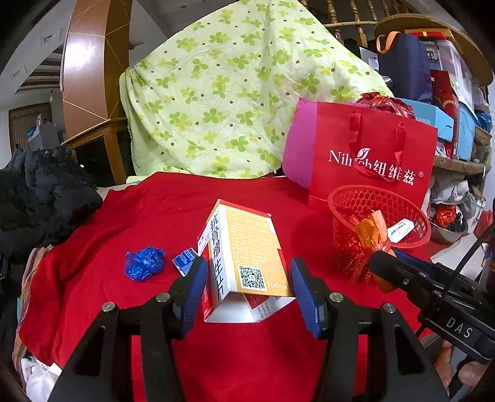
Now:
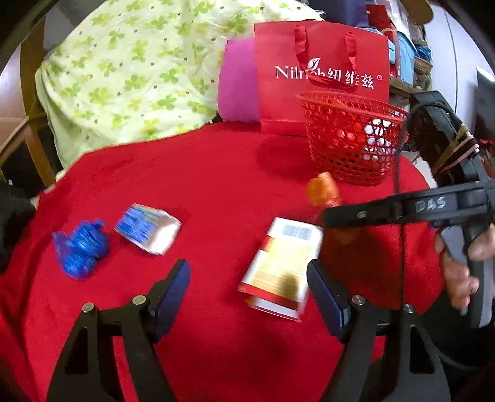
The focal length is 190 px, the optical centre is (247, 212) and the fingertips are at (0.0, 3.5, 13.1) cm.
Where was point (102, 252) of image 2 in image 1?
[158, 270]
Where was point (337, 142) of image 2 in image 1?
[348, 248]
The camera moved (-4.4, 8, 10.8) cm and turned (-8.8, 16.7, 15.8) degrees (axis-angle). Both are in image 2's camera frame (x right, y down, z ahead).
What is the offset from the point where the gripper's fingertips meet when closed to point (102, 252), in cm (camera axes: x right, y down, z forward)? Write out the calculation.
Match in image 1: (158, 270)
Lens distortion: too large to triangulate
Estimated depth ≈ 22.8 cm
Right of the camera ≈ -22.5 cm
Down from the camera ≈ 6.3 cm
Offset = (right, down, depth) - fingertips = (-22.5, 6.3, 22.8) - (0.0, 3.5, 13.1) = (-22.5, 2.8, 9.7) cm
If I closed now, would that point be between the fingertips? no
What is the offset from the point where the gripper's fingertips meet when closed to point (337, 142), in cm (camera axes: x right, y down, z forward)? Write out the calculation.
Match in image 1: (348, 248)
Lens distortion: too large to triangulate
Estimated depth ≈ 25.0 cm
Right of the camera ≈ 13.5 cm
Down from the camera ≈ -10.5 cm
Offset = (right, down, depth) - fingertips = (13.5, -10.5, 25.0) - (0.0, 3.5, 13.1) = (13.5, -14.0, 11.9) cm
If I closed now, would that point be between the fingertips? no
